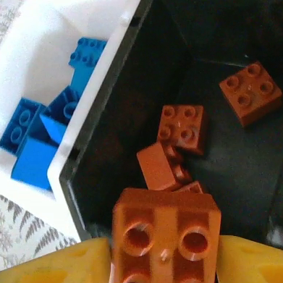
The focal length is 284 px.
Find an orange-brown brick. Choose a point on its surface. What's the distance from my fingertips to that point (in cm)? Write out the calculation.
Where the fingertips would meet: at (163, 250), depth ≈ 9.3 cm
Orange-brown brick: at (166, 244), depth ≈ 8.3 cm
Forward = object depth − fingertip depth = 8.3 − 9.3 = -1.0 cm
Right of the fingertips ≈ 0.1 cm
Down from the fingertips ≈ -0.6 cm
Total distance = √(forward² + right² + down²) = √((-1.0)² + 0.1² + (-0.6)²) = 1.2 cm
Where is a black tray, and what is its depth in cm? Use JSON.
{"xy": [252, 13], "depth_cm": 16.4}
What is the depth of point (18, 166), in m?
0.20
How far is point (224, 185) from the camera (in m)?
0.20
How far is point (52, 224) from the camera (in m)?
0.21
